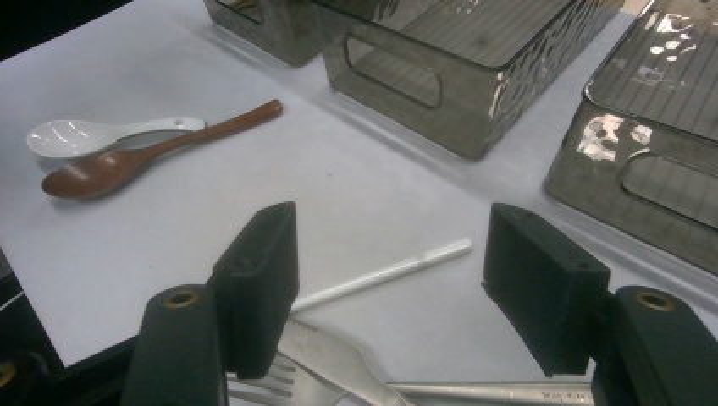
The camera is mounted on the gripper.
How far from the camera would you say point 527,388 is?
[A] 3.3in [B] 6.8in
[B]
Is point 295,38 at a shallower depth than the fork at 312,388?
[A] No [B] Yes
[A]
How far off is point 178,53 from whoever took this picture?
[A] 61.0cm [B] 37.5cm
[B]
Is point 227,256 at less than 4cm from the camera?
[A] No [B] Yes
[A]
